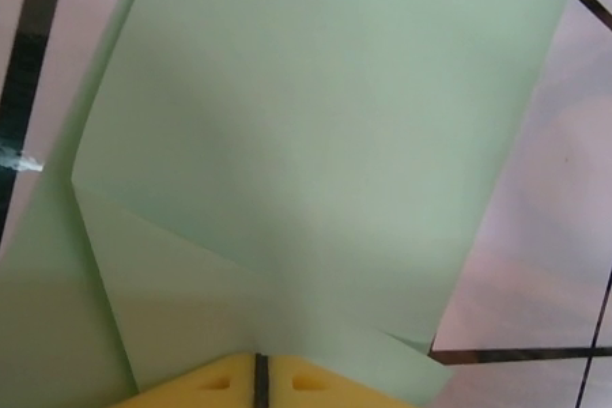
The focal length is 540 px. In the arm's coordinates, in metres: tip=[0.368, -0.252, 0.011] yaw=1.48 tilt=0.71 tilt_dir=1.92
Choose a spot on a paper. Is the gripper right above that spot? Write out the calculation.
Paper: at (327, 99)
Spot straight below the gripper: (254, 374)
Offset right in the image ≈ 0.016 m
Offset up in the image ≈ 0.048 m
Image right, in the arm's axes = (cos(yaw), sin(yaw)) = (cos(1.48), sin(1.48)) = (0.091, 0.996)
Image up, in the arm's axes = (-sin(yaw), cos(yaw)) = (-0.996, 0.091)
Move = offset right × image right + offset up × image up = 0.016 × (0.091, 0.996) + 0.048 × (-0.996, 0.091) = (-0.046, 0.020) m
New position = tip + move = (0.368, -0.252) + (-0.046, 0.020) = (0.322, -0.232) m
Length of the move = √((-0.046)² + 0.020²) = 0.050 m
Lined up (within 0.02 m)? 0.050 ≥ 0.02, so no
